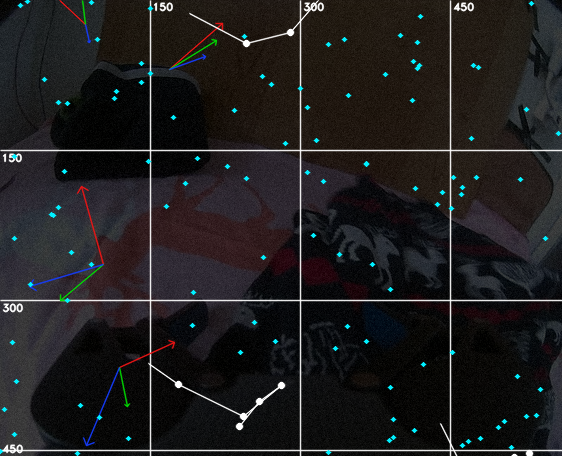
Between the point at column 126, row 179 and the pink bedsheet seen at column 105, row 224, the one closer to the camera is the pink bedsheet seen at column 105, row 224.
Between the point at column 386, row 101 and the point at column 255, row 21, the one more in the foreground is the point at column 255, row 21.
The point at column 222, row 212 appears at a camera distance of 225 mm.
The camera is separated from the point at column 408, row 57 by 296 mm.
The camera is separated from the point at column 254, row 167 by 321 mm.
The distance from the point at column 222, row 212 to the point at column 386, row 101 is 313 mm.
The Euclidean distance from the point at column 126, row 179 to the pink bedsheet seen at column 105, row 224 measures 69 mm.
